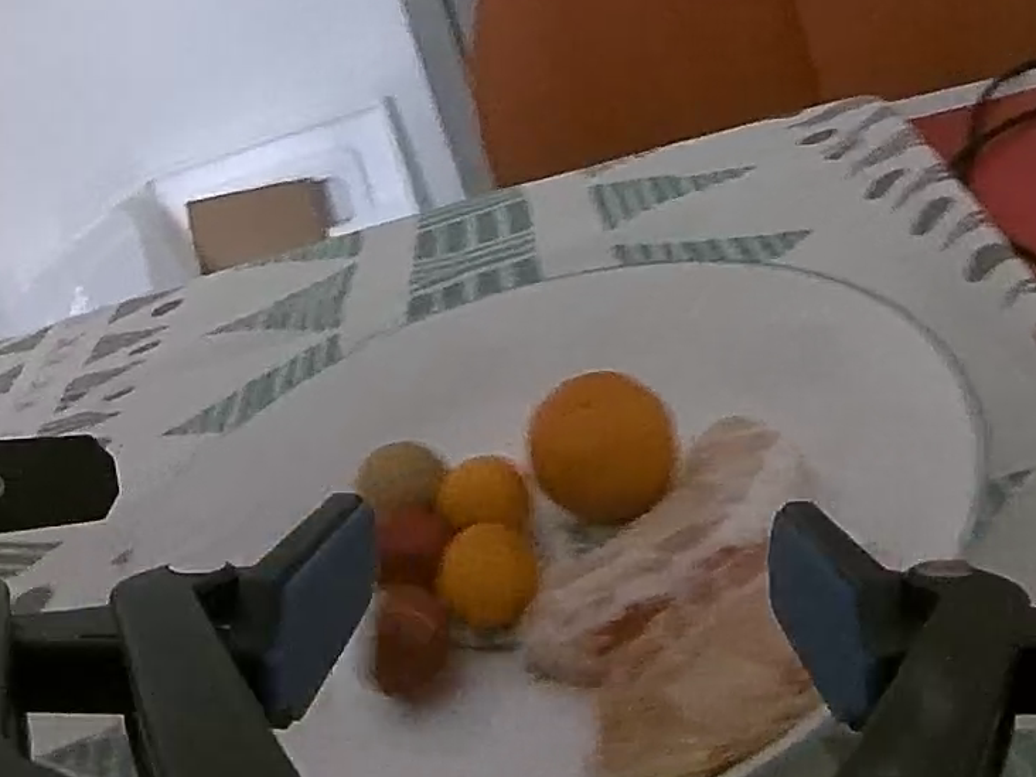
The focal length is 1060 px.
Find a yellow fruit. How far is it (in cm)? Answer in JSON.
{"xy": [603, 445], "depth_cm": 25.8}
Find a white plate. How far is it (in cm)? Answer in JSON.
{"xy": [807, 355], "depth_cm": 27.0}
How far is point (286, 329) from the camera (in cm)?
45.2
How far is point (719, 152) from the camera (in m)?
0.502
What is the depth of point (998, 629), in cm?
8.0
